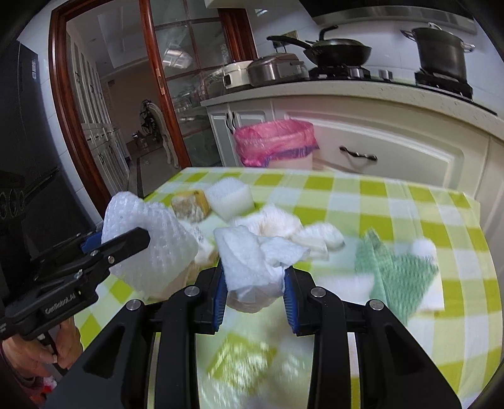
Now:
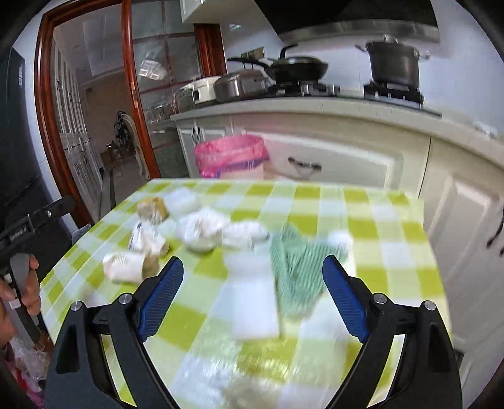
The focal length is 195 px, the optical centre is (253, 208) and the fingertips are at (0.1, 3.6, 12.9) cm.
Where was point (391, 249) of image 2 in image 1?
[463, 260]
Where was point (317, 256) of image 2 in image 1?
[405, 270]
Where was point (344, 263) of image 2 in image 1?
[434, 279]
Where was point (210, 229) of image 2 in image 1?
[278, 233]
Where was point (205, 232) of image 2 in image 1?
[272, 237]
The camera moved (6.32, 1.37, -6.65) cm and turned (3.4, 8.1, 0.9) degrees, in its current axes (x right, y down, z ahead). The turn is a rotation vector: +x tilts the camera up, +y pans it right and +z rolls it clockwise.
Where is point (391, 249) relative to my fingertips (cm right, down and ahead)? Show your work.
Same point in image 1: (463, 260)
Lens distortion: too large to triangulate
Estimated depth ~ 25.0 cm
Right of the camera ~ 22.2 cm
Down from the camera ~ 6.7 cm
Offset = (right, down, depth) - fingertips = (22.2, 6.7, 25.0) - (0.1, 3.6, 12.9) = (22.1, 3.1, 12.1) cm
Would closing now pinch that exact spot? no
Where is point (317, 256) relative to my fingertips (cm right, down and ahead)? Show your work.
Same point in image 1: (405, 270)
Lens distortion: too large to triangulate
Estimated depth ~ 24.8 cm
Right of the camera ~ 8.7 cm
Down from the camera ~ 6.5 cm
Offset = (right, down, depth) - fingertips = (8.7, 6.5, 24.8) - (0.1, 3.6, 12.9) = (8.6, 2.9, 11.9) cm
Would closing now pinch that exact spot? no
